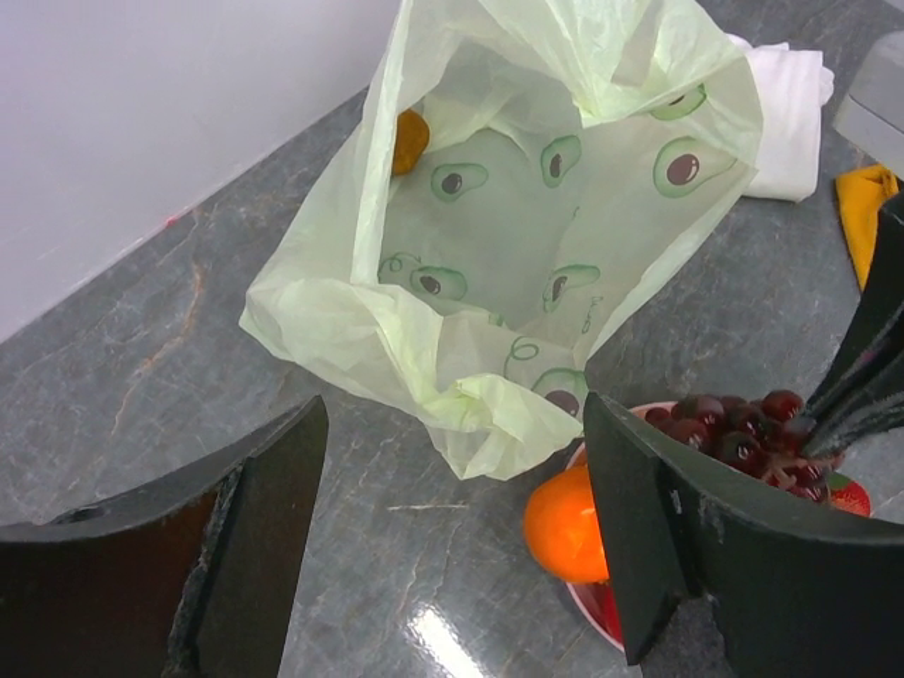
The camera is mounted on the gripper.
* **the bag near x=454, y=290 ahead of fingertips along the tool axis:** 11.3in
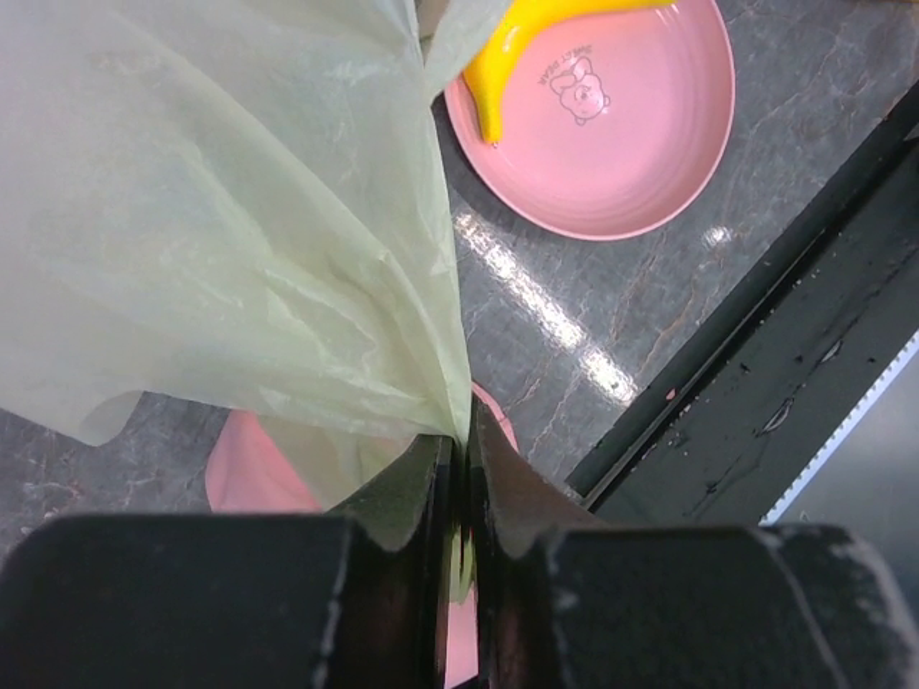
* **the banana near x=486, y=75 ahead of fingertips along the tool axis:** 9.8in
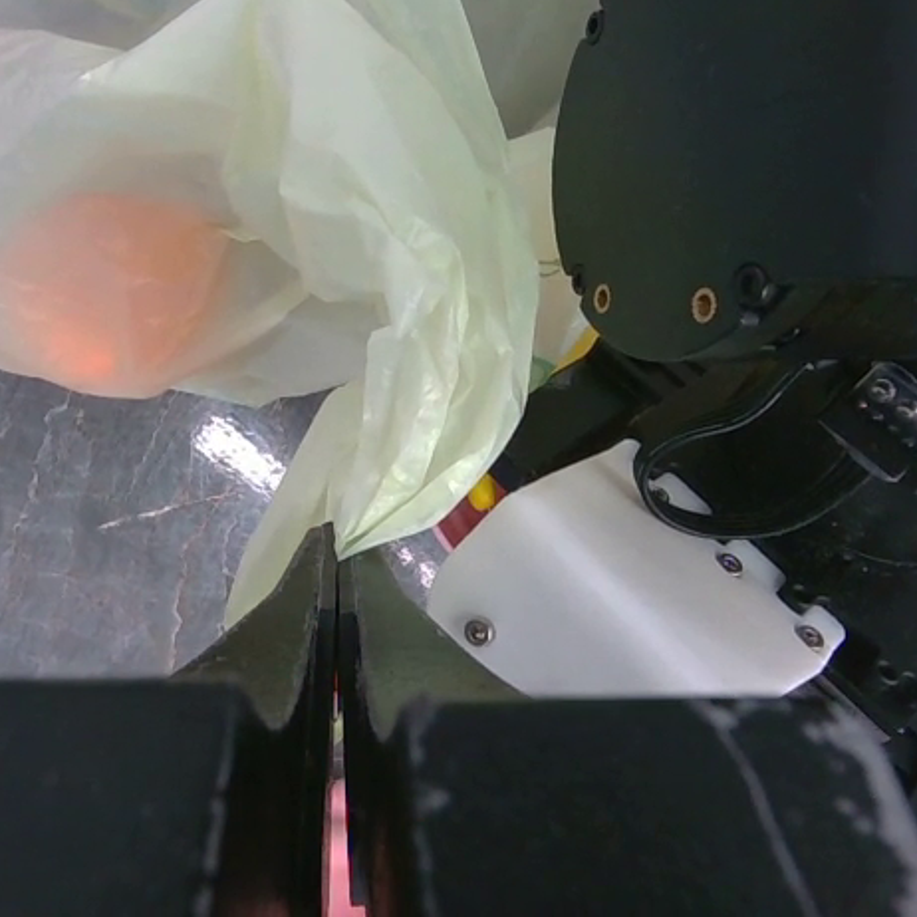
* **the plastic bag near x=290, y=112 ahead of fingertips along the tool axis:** 1.8in
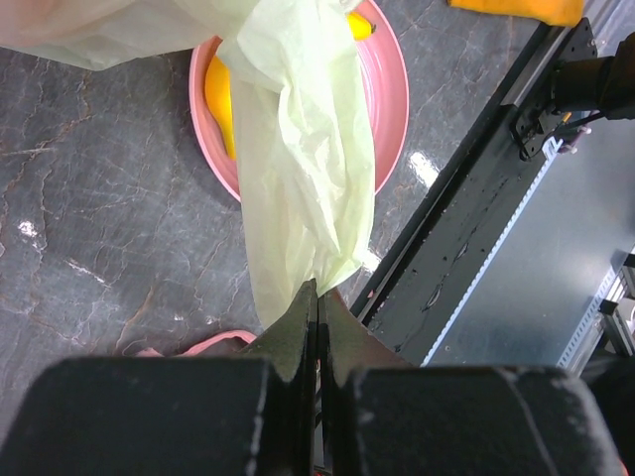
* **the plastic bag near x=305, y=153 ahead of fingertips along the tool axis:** 1.2in
